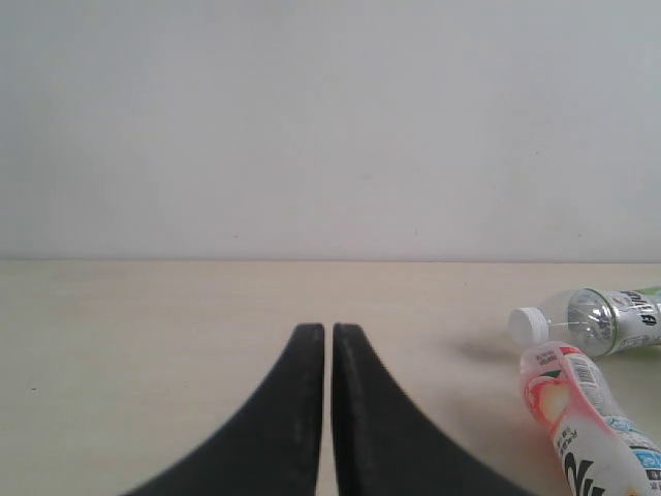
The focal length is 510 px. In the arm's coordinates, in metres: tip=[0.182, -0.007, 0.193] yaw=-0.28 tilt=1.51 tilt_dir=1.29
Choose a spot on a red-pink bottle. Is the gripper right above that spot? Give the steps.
Red-pink bottle: pixel (584, 419)
Where the gripper would land: below the picture
Offset right in the picture ≈ 0.162 m
Offset up in the picture ≈ 0.142 m
Picture right, in the arm's axes = (cos(yaw), sin(yaw)) = (cos(-0.28), sin(-0.28)) = (0.961, -0.276)
Picture up, in the arm's axes = (-sin(yaw), cos(yaw)) = (0.276, 0.961)
Move = offset right · picture right + offset up · picture up = 0.162 · (0.961, -0.276) + 0.142 · (0.276, 0.961) = (0.195, 0.092) m
Goal = tip + move = (0.182, -0.007) + (0.195, 0.092) = (0.377, 0.085) m
Distance to move = √(0.195² + 0.092²) = 0.216 m
Lined up (within 0.02 m)? 0.216 ≥ 0.02, so no
